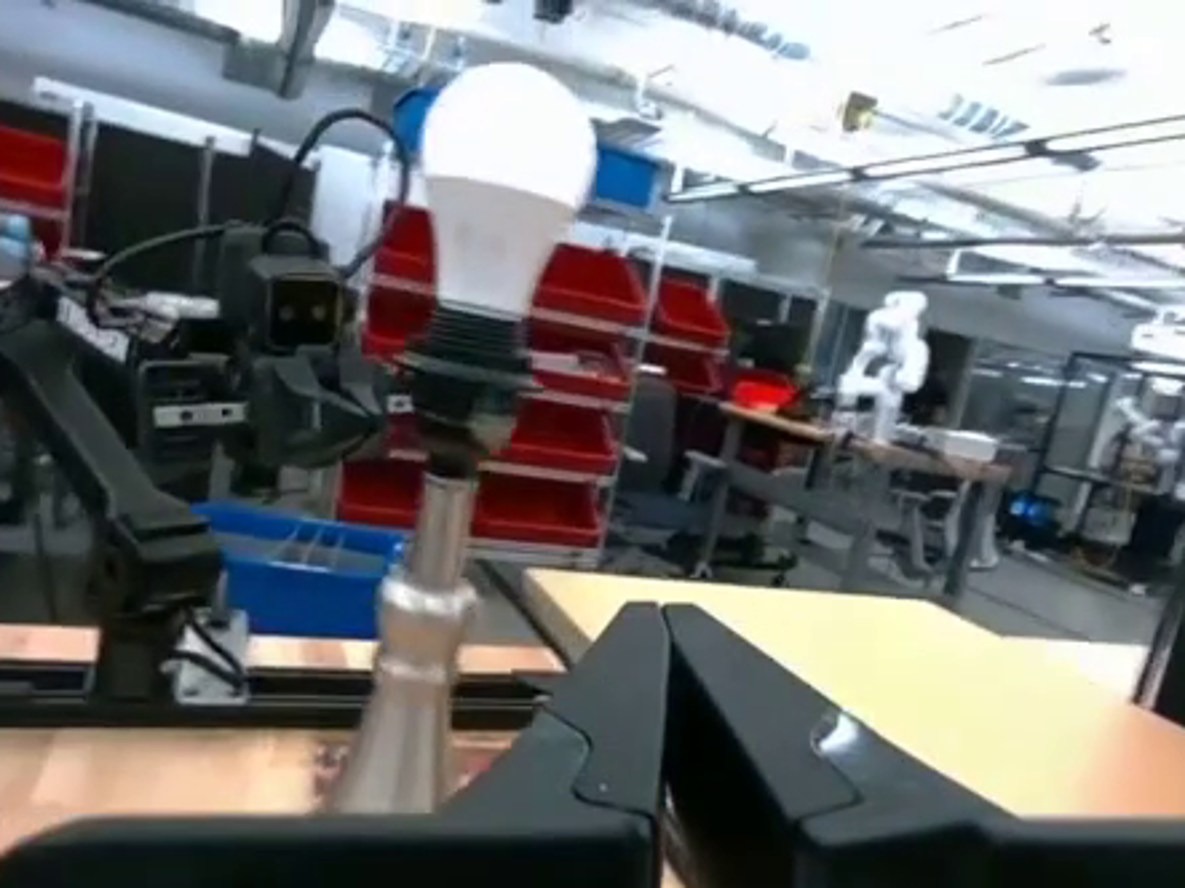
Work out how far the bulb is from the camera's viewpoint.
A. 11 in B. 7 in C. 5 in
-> A
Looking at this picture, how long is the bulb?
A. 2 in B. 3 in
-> B
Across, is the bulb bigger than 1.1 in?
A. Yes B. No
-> A
